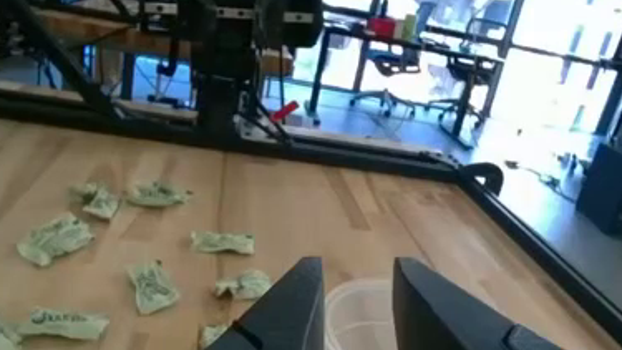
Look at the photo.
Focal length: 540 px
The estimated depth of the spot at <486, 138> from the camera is 4.8 meters.
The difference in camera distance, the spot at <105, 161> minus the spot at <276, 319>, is 0.6 meters.
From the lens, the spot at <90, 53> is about 1.7 meters away.
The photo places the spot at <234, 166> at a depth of 0.7 meters.
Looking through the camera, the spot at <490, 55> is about 4.7 meters away.
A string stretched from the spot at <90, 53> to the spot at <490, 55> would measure 3.8 meters.
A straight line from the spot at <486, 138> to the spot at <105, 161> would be 4.5 meters long.
